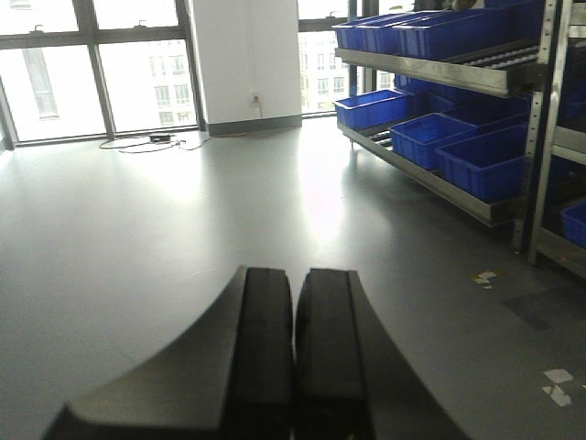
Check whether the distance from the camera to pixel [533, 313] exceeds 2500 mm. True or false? false
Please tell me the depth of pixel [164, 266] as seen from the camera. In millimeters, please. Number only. 1961
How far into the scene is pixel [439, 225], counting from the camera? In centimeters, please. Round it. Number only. 218
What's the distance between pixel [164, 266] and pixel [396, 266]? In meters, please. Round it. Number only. 0.98
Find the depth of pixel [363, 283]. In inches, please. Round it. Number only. 70
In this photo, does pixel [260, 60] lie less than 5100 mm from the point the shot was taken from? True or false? true
